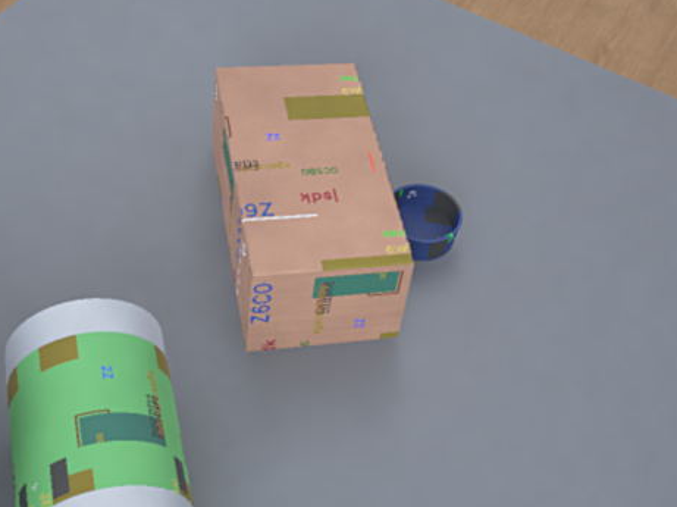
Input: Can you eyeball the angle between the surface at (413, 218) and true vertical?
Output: ~90°
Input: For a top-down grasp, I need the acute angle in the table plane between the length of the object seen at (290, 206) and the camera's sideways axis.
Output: ~79°
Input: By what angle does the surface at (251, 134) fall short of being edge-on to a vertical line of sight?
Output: ~90°
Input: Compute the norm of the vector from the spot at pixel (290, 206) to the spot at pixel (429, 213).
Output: ~9 centimetres
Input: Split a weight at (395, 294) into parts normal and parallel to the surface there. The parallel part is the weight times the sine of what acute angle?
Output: ~90°
